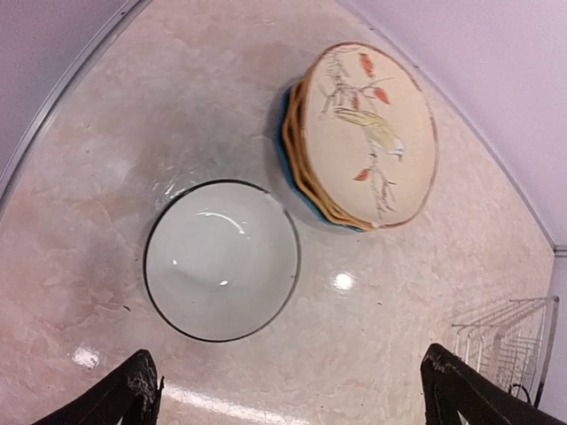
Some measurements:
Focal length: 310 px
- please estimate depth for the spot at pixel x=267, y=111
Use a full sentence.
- The z-distance from the camera to the spot at pixel x=267, y=111 is 32.9 cm.
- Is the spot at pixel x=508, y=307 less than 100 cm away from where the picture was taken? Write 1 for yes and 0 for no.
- 1
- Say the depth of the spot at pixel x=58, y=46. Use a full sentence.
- The range from the camera to the spot at pixel x=58, y=46 is 22.3 cm.
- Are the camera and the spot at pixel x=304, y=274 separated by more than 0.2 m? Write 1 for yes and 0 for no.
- 1
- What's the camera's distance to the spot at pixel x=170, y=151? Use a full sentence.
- In camera coordinates, the spot at pixel x=170, y=151 has a depth of 28.5 cm.
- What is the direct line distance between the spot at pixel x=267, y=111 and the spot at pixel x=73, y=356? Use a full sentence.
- Taking depth into account, the spot at pixel x=267, y=111 and the spot at pixel x=73, y=356 are 32.4 cm apart.
